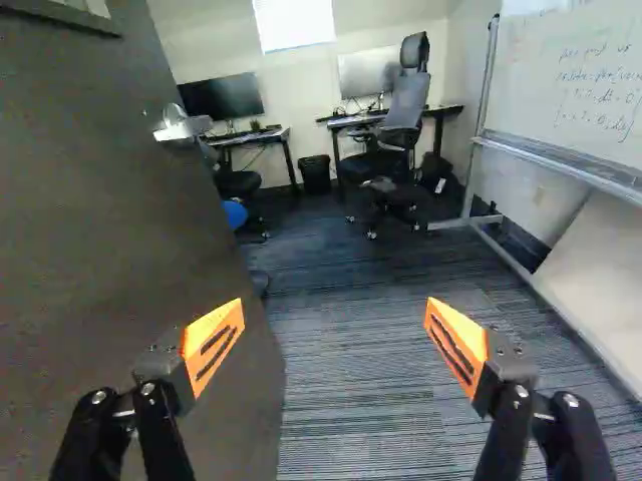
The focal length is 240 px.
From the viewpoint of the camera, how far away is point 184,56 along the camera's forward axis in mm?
2301

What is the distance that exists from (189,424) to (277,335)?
844 millimetres

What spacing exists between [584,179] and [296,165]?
262.9cm

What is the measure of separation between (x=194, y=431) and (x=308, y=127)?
2.843 metres

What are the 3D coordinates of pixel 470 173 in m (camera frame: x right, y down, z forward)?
(0.924, -0.503, 1.560)

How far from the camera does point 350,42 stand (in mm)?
2256

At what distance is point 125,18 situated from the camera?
40.1cm

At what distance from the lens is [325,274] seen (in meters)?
1.595

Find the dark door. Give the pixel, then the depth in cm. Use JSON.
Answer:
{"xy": [121, 260], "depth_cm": 31.8}

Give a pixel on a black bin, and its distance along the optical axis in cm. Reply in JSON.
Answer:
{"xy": [314, 173], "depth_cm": 274.2}

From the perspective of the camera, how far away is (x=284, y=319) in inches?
51.96

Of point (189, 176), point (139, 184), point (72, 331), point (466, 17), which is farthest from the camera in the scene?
point (466, 17)

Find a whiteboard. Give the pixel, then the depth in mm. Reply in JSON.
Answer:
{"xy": [592, 85], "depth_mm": 760}

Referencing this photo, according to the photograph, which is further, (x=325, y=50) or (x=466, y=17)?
(x=325, y=50)

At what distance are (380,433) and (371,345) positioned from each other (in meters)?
0.349

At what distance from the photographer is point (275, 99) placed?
2532 millimetres

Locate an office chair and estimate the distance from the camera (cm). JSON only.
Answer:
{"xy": [400, 99], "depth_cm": 168.0}

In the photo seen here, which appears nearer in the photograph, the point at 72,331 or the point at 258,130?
the point at 72,331

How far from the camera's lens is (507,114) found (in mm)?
1199

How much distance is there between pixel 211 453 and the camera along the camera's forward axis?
457mm

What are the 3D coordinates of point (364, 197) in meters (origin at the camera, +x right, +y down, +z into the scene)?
(0.368, -0.562, 2.552)
